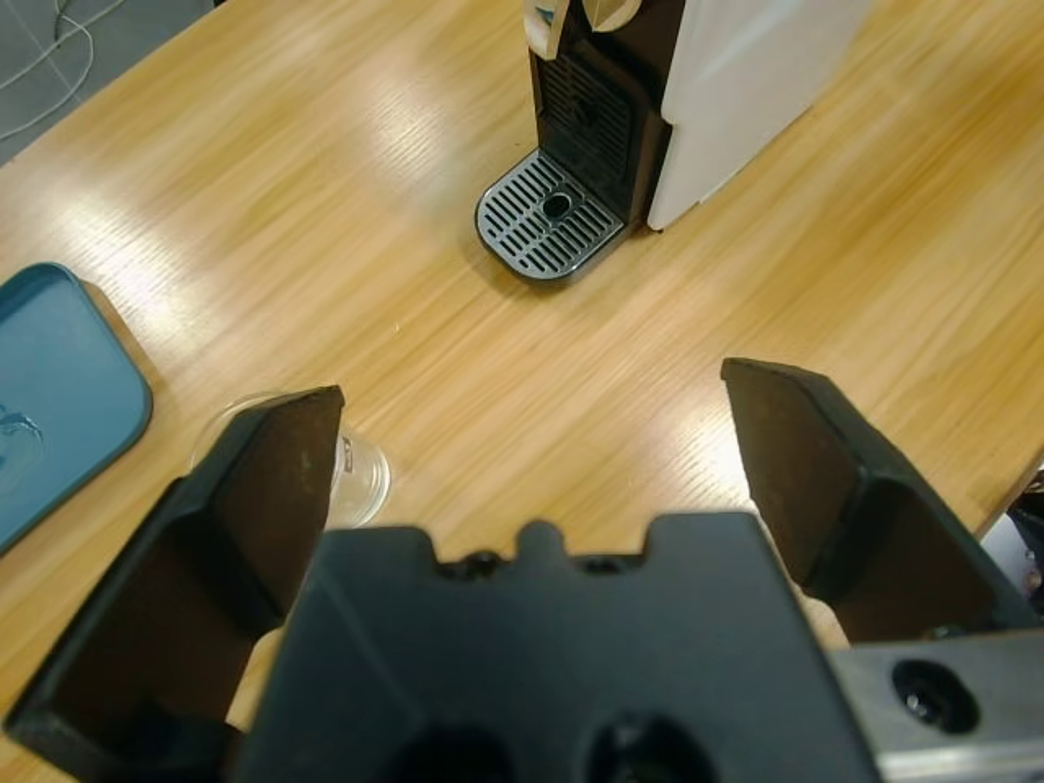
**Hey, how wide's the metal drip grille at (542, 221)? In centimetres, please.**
Approx. 8.0 cm.

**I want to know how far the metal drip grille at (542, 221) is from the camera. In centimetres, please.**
Approx. 31.7 cm.

